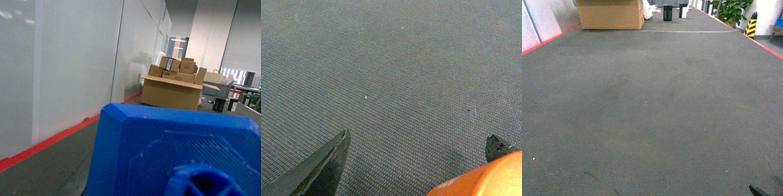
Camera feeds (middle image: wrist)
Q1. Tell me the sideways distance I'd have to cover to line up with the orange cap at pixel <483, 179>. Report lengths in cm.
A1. 2.0 centimeters to the right

